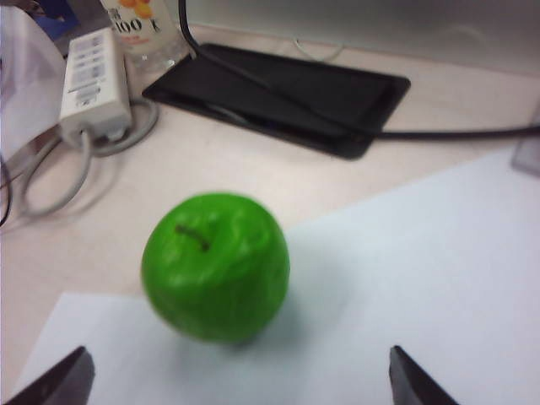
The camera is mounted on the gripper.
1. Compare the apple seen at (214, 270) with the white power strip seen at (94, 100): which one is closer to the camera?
The apple.
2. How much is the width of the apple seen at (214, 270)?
7.6 cm.
